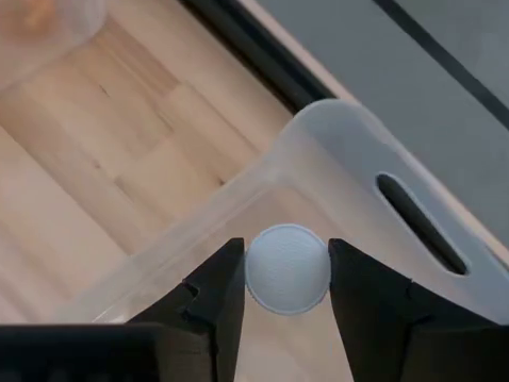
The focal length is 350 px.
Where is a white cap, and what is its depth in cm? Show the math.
Position in the image: (286, 255)
Opposite edges: (288, 225), (288, 314)
Apparent size = 314 − 225 = 89 px
Actual size ≈ 2.5 cm
Depth = focal length × actual size ÷ apparent size = 350 × 2.5 ÷ 89 = 9.8 cm
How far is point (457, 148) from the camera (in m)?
1.108
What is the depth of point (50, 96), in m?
0.203
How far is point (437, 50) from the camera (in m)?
1.186
